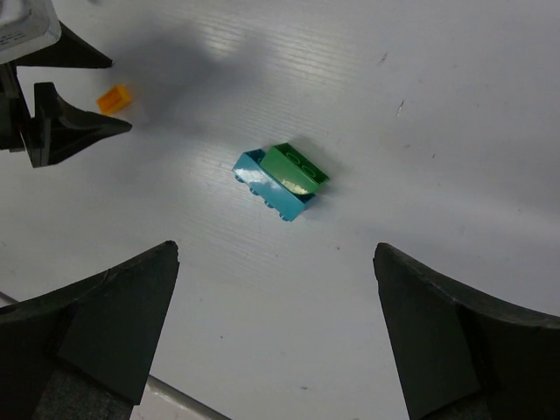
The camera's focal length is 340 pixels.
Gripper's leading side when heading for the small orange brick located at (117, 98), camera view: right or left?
left
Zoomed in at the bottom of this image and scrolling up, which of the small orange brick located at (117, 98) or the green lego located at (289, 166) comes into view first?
the green lego
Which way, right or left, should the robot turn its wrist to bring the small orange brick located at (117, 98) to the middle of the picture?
left
